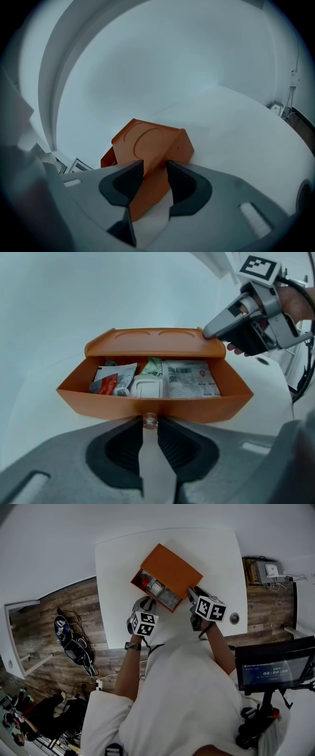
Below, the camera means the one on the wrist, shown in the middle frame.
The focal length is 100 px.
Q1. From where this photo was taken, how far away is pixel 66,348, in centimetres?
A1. 25.6cm

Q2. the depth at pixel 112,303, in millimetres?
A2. 285mm

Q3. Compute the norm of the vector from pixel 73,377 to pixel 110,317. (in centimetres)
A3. 30.2cm

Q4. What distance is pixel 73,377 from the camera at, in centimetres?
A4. 12.8cm

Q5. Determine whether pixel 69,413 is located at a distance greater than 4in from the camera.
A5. yes

